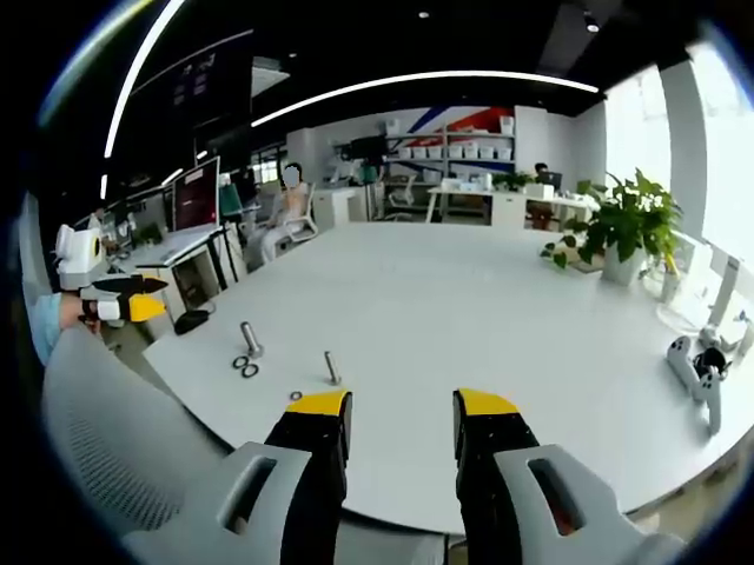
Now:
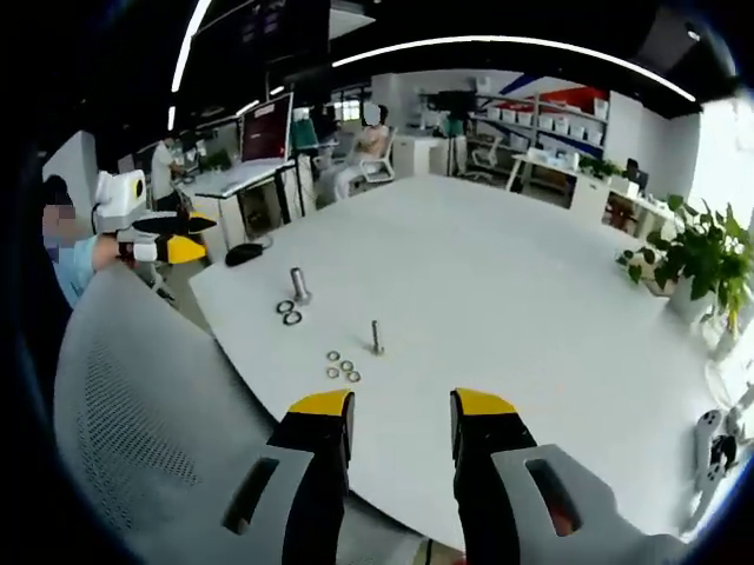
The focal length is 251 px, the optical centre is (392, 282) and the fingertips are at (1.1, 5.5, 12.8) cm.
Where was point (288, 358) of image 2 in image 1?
[253, 406]
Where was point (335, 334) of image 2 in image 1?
[292, 377]
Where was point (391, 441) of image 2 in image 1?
[372, 456]
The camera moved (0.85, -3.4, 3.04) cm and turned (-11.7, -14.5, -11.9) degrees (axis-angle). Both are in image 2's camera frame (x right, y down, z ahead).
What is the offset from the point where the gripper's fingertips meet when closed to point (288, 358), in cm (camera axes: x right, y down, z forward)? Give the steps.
Match in image 1: (253, 406)
Lens distortion: too large to triangulate
Estimated depth ≈ 33.3 cm
Right of the camera ≈ -15.4 cm
Down from the camera ≈ 11.2 cm
From the fingertips = (right, down, depth) − fingertips = (-15.4, 11.2, 33.3) − (1.1, 5.5, 12.8) = (-16.5, 5.7, 20.5) cm
Would closing now pinch that exact spot? no
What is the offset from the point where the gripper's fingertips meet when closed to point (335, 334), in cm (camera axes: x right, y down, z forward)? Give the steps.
Match in image 1: (292, 377)
Lens distortion: too large to triangulate
Estimated depth ≈ 37.2 cm
Right of the camera ≈ -8.9 cm
Down from the camera ≈ 8.0 cm
From the fingertips = (right, down, depth) − fingertips = (-8.9, 8.0, 37.2) − (1.1, 5.5, 12.8) = (-10.0, 2.5, 24.4) cm
Would closing now pinch that exact spot? no
